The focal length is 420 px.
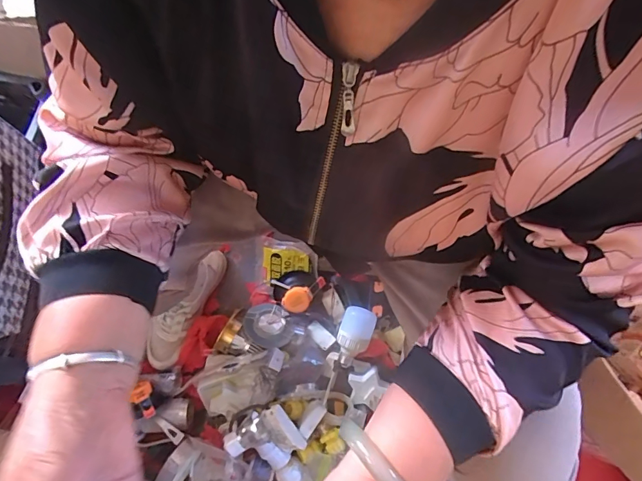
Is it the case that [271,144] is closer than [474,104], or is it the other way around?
[474,104]

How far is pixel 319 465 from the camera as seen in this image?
71.8cm

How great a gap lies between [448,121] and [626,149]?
0.267 ft

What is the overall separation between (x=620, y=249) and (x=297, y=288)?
0.597 meters

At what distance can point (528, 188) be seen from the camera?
209 mm

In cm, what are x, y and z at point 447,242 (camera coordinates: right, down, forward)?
(9.4, 0.2, 31.1)

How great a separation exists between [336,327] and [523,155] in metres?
0.636

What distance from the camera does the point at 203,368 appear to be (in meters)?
0.781

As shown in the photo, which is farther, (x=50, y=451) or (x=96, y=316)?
(x=96, y=316)

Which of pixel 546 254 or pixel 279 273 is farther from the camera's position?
pixel 279 273

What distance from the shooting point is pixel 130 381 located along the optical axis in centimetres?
28.7

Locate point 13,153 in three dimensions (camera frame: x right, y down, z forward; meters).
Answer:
(-0.419, -0.119, 0.568)

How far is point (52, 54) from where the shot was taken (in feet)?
0.896

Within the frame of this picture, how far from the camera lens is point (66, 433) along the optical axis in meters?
0.230

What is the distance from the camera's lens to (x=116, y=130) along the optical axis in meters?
0.297

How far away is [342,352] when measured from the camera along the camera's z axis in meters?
0.756

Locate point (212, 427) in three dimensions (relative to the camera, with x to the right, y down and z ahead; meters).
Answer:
(-0.195, 0.339, 0.755)

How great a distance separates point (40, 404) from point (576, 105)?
320 millimetres

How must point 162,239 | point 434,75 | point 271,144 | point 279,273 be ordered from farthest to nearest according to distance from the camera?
point 279,273 → point 162,239 → point 271,144 → point 434,75

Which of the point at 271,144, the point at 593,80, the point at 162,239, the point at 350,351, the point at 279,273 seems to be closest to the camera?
the point at 593,80

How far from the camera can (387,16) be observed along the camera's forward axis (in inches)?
7.67

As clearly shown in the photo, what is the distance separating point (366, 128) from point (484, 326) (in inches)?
6.56

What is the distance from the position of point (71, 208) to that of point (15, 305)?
1.178 feet
